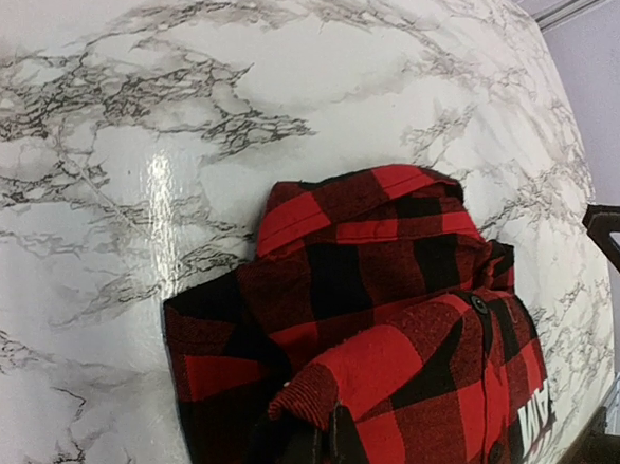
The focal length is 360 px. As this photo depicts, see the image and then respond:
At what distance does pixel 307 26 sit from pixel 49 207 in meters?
0.20

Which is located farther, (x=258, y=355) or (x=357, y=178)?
(x=357, y=178)

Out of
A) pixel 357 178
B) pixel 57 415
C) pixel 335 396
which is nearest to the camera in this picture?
pixel 335 396

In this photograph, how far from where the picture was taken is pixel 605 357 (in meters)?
0.42

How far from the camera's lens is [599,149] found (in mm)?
487

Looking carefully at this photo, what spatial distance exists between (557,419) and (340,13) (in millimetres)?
483

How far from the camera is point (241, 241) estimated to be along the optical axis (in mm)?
180

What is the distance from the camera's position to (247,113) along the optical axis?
0.19 metres

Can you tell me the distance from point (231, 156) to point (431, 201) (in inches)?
4.91

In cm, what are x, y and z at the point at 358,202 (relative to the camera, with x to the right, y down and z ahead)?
(2.5, -1.5, 18.1)

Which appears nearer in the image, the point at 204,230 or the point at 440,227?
the point at 204,230

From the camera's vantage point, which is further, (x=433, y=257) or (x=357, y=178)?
(x=433, y=257)

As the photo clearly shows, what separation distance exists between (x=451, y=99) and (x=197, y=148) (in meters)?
0.23

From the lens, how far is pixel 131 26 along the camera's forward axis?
0.17 meters

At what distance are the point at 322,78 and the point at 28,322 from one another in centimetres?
22.1

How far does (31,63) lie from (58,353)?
148 mm

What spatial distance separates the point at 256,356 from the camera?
162 millimetres

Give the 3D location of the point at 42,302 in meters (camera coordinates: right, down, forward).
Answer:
(-0.121, 0.031, 0.128)

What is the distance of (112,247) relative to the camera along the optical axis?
5.86 inches

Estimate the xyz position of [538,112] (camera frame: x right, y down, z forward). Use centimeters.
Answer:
(30.7, -16.3, 39.7)

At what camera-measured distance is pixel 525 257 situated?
0.31 meters

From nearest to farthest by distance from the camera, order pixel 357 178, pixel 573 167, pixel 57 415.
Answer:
pixel 57 415 < pixel 357 178 < pixel 573 167

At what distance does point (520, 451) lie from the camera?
0.575ft
